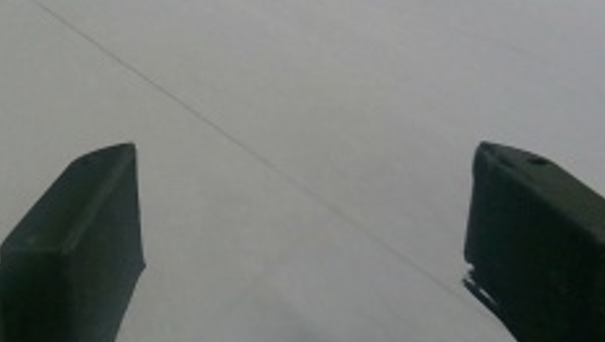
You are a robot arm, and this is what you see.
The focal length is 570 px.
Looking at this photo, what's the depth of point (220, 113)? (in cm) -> 20.6 centimetres
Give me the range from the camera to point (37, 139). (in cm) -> 19.6 centimetres
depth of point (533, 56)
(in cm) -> 22.8 centimetres
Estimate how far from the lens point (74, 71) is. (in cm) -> 22.0 centimetres
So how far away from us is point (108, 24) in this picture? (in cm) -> 24.1 centimetres
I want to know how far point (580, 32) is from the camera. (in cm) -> 23.8 centimetres
